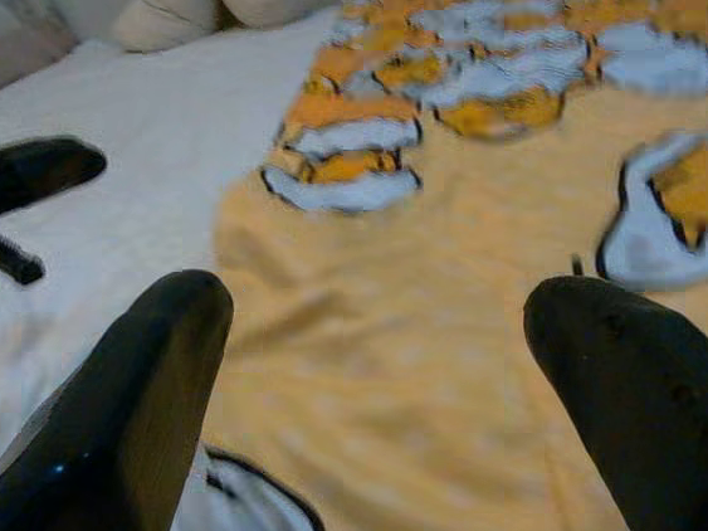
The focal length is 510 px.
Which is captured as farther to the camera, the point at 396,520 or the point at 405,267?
the point at 405,267

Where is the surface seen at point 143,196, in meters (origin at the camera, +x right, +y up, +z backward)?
(-0.228, 0.074, -0.544)

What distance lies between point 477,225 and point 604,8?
0.602m

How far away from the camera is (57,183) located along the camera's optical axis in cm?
25.4

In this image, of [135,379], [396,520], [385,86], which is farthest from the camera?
[385,86]

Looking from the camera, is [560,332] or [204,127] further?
[204,127]

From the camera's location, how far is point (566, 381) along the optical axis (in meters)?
0.094

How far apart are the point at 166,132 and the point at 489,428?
1.995 feet

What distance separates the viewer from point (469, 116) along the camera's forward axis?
1.695 ft

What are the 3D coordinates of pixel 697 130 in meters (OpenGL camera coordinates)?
(0.277, 0.109, -0.411)

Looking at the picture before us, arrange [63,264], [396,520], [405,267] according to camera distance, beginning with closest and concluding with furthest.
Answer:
[396,520], [405,267], [63,264]

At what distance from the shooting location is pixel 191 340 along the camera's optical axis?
0.084 m

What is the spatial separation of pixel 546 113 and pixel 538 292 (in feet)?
1.463

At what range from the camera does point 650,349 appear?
71mm

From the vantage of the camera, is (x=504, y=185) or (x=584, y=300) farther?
(x=504, y=185)

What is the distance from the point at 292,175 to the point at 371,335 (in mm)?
232

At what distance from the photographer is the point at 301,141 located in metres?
0.543

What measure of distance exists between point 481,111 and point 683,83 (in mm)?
192

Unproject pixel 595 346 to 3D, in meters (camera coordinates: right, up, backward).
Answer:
(0.039, -0.013, -0.083)

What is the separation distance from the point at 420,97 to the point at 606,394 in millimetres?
549

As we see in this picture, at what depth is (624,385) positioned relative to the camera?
0.249 feet

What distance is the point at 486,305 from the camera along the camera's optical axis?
0.970ft

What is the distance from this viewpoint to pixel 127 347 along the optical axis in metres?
0.070
